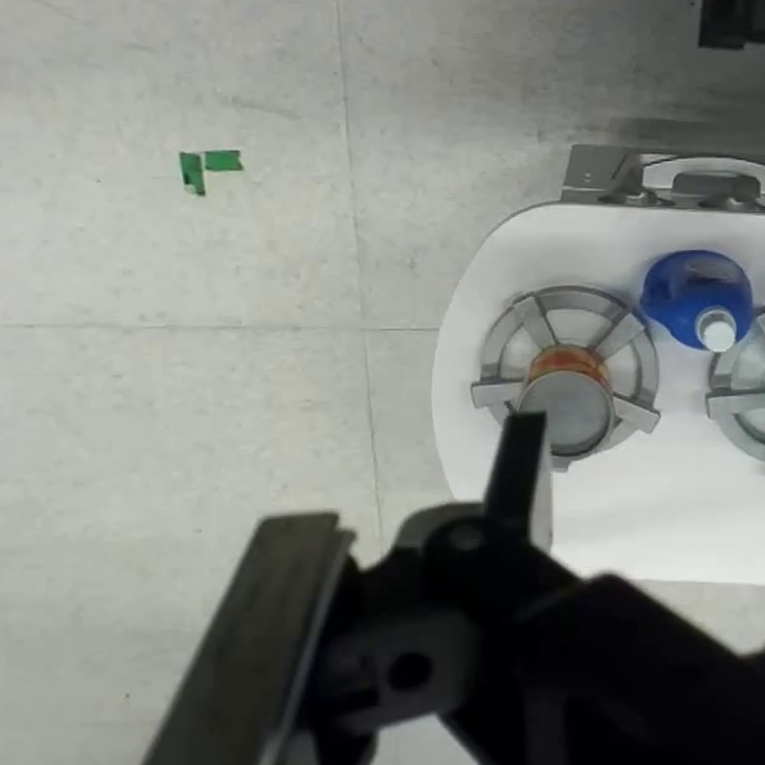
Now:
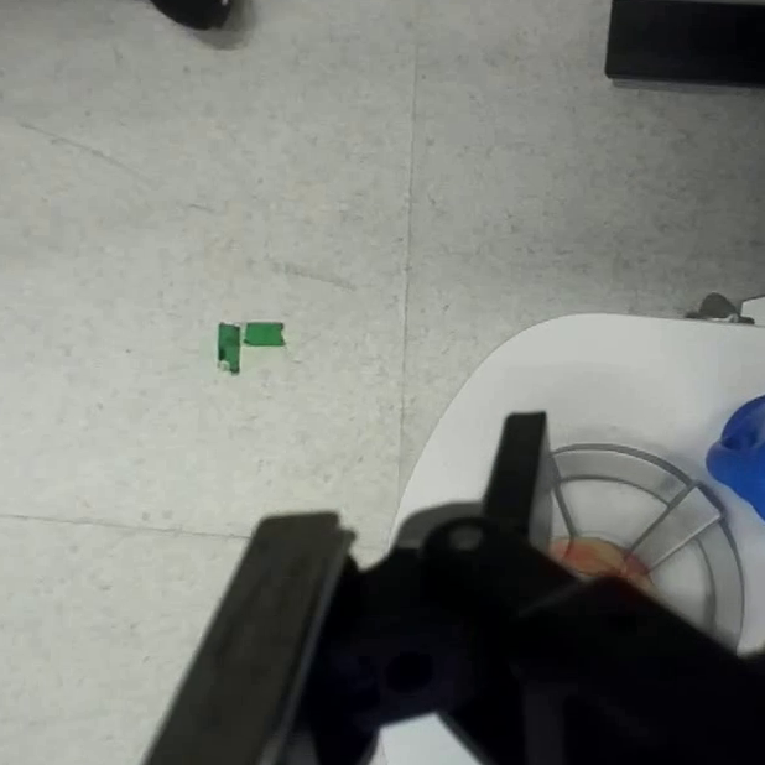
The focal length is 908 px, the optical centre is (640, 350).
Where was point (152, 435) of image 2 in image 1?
[135, 250]
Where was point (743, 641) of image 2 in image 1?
[659, 393]
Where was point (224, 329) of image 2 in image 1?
[185, 158]
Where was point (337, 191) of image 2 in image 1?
[270, 30]
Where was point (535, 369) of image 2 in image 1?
[523, 241]
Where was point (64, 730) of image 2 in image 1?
[106, 485]
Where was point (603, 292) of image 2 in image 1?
[514, 115]
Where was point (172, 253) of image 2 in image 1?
[123, 90]
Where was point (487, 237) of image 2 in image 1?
[411, 69]
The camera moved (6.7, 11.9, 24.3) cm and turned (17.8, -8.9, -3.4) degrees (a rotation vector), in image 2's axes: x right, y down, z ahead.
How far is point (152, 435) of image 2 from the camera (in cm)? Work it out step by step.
Same point in image 1: (135, 250)
Lens distortion: small
Corrected for the turn = (135, 250) rotated by (-17.8, 8.9, 3.4) degrees = (301, 508)
Shift in x = 301 − 152 = 149 px
Pixels from centre = 301 − 640 = -339 px
Depth = (focal length × move right − pixels from centre × move ahead) / shift = (908 × 6.7 − (-339) × 24.3) / 149 = (6083.6 − (-8237.7)) / 149 = 14321.3 / 149 = 96.1 cm
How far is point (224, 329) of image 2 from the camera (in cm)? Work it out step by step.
Same point in image 1: (185, 158)
Lens distortion: small
Corrected for the turn = (185, 158) rotated by (-17.8, 8.9, 3.4) degrees = (360, 426)
Shift in x = 360 − 224 = 136 px
Pixels from centre = 360 − 640 = -280 px
Depth = (focal length × move right − pixels from centre × move ahead) / shift = (908 × 6.7 − (-280) × 24.3) / 136 = (6083.6 − (-6804)) / 136 = 12887.6 / 136 = 94.8 cm
